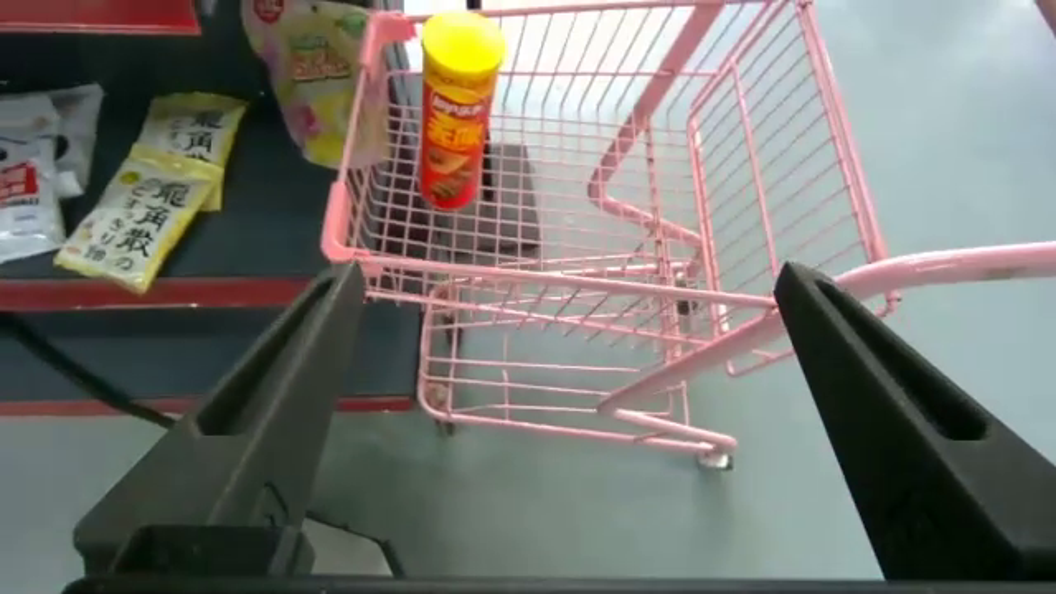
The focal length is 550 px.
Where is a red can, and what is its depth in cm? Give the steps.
Pixel: (459, 108)
Edges: (423, 110), (489, 111)
Span in pixels = √((489 - 423)² + (111 - 110)²) = 66 px
Actual span ≈ 5.9 cm
Distance from the camera = focal length · actual span / span in pixels = 550 · 5.9 / 66 = 49.2 cm
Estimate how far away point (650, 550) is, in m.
1.040
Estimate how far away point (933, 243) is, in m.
1.362
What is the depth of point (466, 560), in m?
1.012
